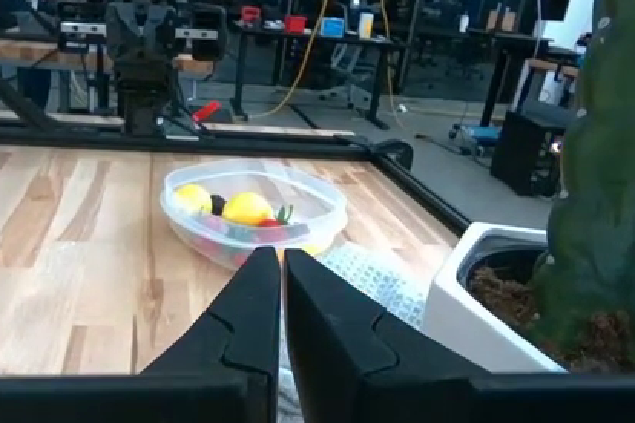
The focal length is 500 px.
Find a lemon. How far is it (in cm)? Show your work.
Position in the image: (249, 209)
Endpoints: (224, 208), (272, 208)
Size in the image = 272 - 224 = 48 px
True size ~ 4.8 cm
Depth = focal length * true size / size in the image = 500 * 4.8 / 48 = 50.0 cm
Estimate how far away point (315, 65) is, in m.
4.862
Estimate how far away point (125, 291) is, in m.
0.406
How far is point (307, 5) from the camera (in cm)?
462.9
